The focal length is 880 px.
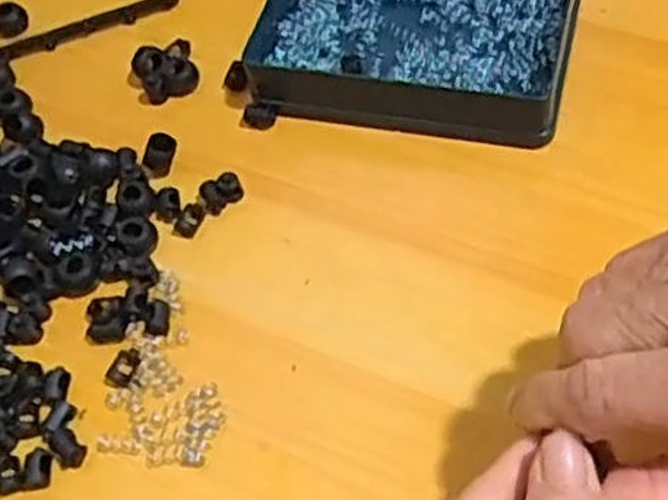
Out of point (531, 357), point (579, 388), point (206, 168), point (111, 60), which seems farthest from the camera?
point (111, 60)

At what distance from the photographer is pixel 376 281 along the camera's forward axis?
0.373 m

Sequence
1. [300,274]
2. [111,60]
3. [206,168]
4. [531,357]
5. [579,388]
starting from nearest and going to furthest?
[579,388] → [531,357] → [300,274] → [206,168] → [111,60]

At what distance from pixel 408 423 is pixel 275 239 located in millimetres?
106

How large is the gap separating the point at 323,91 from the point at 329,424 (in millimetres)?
154

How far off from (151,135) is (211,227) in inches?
2.27

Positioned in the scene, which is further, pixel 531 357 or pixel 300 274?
pixel 300 274

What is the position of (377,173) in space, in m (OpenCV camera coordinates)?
(0.020, -0.035, 0.403)

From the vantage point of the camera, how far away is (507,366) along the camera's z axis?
0.344m

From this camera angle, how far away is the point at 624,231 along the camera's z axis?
0.366 m

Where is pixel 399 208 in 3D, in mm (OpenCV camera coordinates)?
(29, -19, 390)

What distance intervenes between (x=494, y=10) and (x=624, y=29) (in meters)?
0.066

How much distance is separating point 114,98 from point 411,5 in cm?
15.7

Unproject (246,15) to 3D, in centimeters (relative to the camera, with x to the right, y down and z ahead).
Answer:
(-4.5, -12.3, 46.6)

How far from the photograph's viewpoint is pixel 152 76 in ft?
1.456

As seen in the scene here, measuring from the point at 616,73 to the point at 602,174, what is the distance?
6.3 centimetres

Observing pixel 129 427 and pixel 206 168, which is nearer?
pixel 129 427

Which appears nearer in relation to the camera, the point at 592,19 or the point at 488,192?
the point at 488,192

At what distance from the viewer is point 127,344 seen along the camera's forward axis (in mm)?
375

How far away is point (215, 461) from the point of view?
1.132 ft

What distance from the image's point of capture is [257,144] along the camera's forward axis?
16.80 inches

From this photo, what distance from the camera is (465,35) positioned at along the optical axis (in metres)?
0.432

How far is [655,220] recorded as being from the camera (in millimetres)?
366
